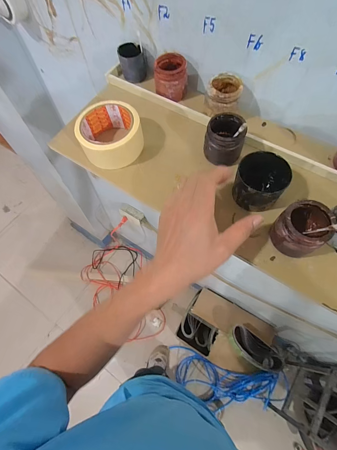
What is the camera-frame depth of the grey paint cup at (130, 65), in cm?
44.8
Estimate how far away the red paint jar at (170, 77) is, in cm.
41.8
